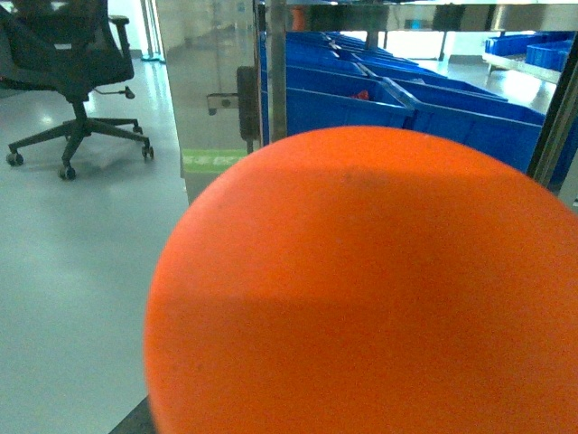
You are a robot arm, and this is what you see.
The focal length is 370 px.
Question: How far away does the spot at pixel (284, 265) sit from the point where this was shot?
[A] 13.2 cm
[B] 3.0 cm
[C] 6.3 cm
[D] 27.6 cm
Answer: C

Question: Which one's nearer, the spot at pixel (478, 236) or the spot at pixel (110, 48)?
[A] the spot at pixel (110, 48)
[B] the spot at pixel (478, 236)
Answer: B

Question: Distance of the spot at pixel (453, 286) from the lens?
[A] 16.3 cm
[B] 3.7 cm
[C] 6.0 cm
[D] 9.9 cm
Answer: C

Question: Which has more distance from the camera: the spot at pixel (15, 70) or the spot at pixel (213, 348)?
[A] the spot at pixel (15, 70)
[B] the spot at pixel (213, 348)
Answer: A

